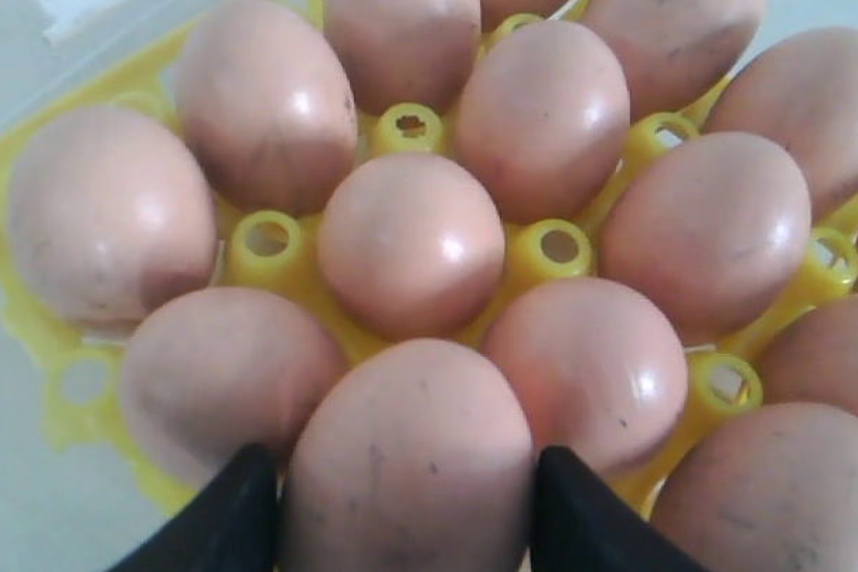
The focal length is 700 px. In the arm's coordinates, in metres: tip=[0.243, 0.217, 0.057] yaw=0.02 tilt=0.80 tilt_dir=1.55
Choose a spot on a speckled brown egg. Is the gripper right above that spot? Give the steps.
Speckled brown egg: pixel (407, 510)
Where the gripper would land: (405, 495)
Offset right in the image: about -0.001 m
Offset up in the image: about -0.006 m
Image right, in the arm's axes = (cos(yaw), sin(yaw)) = (cos(0.02), sin(0.02)) = (1.000, 0.020)
Image up, in the arm's axes = (-sin(yaw), cos(yaw)) = (-0.020, 1.000)
Move = offset right * image right + offset up * image up = -0.001 * (1.000, 0.020) + (-0.006) * (-0.020, 1.000) = (-0.001, -0.006) m
New position = tip + move = (0.243, 0.217) + (-0.001, -0.006) = (0.242, 0.211) m
Length of the move = sqrt((-0.001)^2 + (-0.006)^2) = 0.006 m
Lined up (within 0.02 m)? 0.006 < 0.02, so yes
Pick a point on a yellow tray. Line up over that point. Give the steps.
Yellow tray: pixel (58, 382)
Where the gripper would land: (405, 495)
Offset right in the image: about -0.071 m
Offset up in the image: about 0.026 m
Image right, in the arm's axes = (cos(yaw), sin(yaw)) = (cos(0.02), sin(0.02)) = (1.000, 0.020)
Image up, in the arm's axes = (-sin(yaw), cos(yaw)) = (-0.020, 1.000)
Move = offset right * image right + offset up * image up = -0.071 * (1.000, 0.020) + 0.026 * (-0.020, 1.000) = (-0.072, 0.025) m
New position = tip + move = (0.243, 0.217) + (-0.072, 0.025) = (0.171, 0.242) m
Length of the move = sqrt((-0.072)^2 + 0.025^2) = 0.076 m
Lined up already (within 0.02 m)? 0.076 >= 0.02, so no
